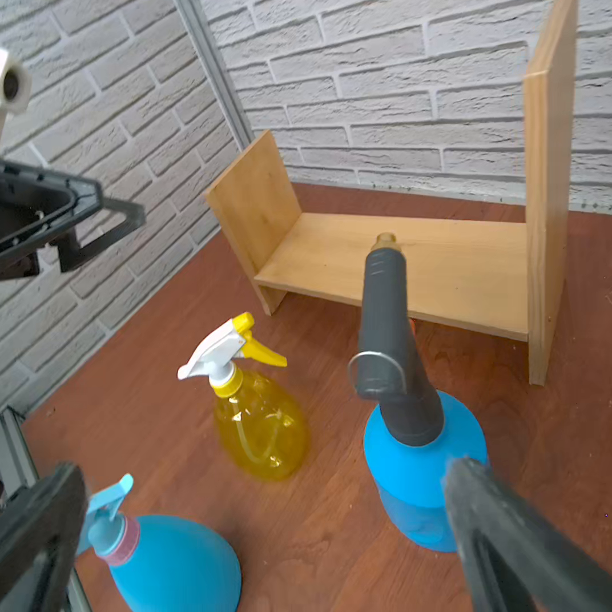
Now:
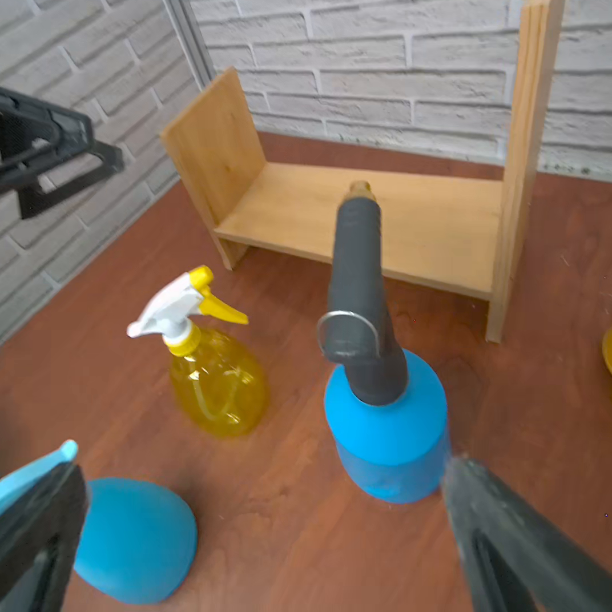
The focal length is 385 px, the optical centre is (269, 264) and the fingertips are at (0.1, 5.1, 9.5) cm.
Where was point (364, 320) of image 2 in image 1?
[390, 360]
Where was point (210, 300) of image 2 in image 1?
[251, 343]
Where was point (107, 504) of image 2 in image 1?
[153, 540]
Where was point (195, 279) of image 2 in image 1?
[237, 324]
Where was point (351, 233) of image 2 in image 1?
[378, 280]
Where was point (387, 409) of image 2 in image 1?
[425, 450]
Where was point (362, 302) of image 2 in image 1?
[389, 344]
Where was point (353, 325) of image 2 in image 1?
[381, 364]
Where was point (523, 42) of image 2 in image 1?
[528, 107]
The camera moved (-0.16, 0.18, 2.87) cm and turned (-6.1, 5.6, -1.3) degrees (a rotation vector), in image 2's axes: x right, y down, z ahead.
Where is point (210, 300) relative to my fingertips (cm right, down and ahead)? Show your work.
In image 1: (251, 343)
Lens distortion: small
With the camera's turn undone = (251, 343) rotated by (6.1, -5.6, 1.3) degrees = (212, 301)
Parallax in x = 212 - 210 = 2 px, too small to triangulate
Estimated depth ≈ 32.6 cm
Right of the camera ≈ -5.0 cm
Down from the camera ≈ 2.8 cm
Offset = (right, down, depth) - fingertips = (-5.0, 2.8, 32.6) - (0.1, 5.1, 9.5) = (-5.1, -2.3, 23.1) cm
Would closing now pinch that exact spot? no
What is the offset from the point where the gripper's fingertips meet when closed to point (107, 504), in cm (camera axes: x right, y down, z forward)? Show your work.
In image 1: (153, 540)
Lens distortion: small, but non-square pixels can throw off triangulation
Estimated depth ≈ 29.3 cm
Right of the camera ≈ -12.3 cm
Down from the camera ≈ 17.1 cm
Offset = (right, down, depth) - fingertips = (-12.3, 17.1, 29.3) - (0.1, 5.1, 9.5) = (-12.4, 12.0, 19.8) cm
Would closing now pinch that exact spot? no
